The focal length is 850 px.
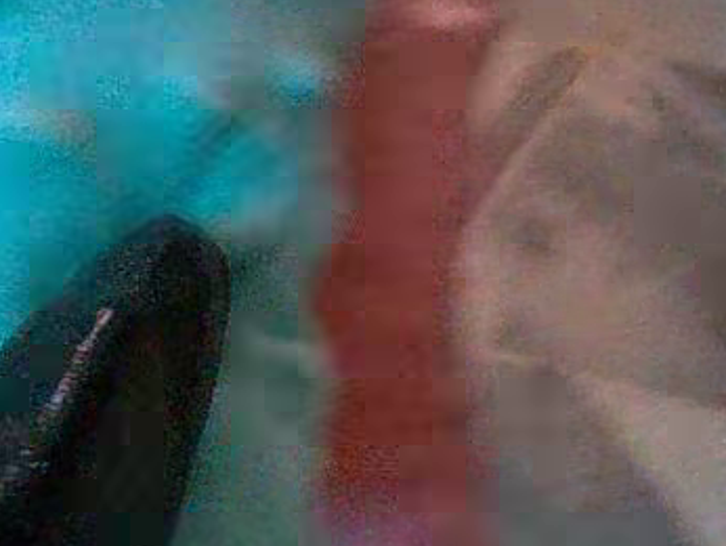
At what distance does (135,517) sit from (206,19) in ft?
0.21

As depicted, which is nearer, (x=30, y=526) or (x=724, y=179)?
(x=30, y=526)

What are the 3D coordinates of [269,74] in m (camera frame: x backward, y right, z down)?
(-0.120, -0.013, -0.028)

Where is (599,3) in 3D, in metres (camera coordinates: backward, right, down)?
(-0.785, 0.225, -0.256)

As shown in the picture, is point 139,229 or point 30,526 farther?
point 139,229

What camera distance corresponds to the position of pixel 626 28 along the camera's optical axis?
763 mm

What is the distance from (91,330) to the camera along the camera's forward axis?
75 mm

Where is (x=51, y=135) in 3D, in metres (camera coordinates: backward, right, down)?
(-0.096, -0.034, -0.015)

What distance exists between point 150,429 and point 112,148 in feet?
0.12

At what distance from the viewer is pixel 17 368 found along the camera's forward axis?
0.07m

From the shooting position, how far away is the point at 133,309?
0.08 meters

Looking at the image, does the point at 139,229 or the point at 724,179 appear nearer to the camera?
the point at 139,229

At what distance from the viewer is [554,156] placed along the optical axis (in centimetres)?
68.5

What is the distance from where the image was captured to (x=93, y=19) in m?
0.10

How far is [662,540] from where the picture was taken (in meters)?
0.50

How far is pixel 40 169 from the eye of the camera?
0.310 ft

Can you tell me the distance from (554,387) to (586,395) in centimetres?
2.1

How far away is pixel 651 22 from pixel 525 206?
0.831ft

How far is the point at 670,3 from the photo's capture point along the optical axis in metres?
0.78

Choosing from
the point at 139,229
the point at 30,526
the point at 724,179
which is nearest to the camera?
the point at 30,526

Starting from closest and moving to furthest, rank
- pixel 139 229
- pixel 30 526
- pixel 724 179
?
pixel 30 526
pixel 139 229
pixel 724 179

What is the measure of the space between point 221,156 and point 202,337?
0.087 feet
